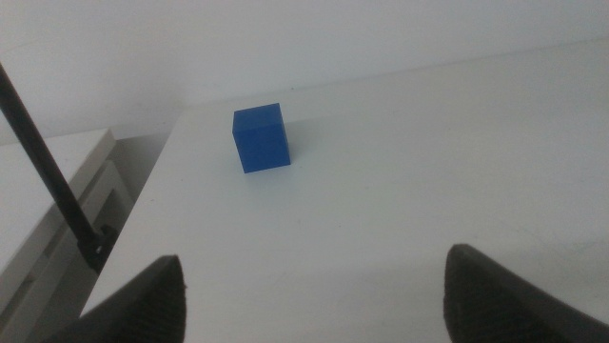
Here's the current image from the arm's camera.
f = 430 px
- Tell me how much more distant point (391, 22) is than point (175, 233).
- 7.3 inches
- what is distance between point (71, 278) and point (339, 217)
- 12.8 inches
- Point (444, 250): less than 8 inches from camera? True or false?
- False
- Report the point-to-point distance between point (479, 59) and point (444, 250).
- 15.2 inches
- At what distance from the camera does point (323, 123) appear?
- 20.6 inches
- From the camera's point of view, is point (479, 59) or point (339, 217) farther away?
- Point (479, 59)
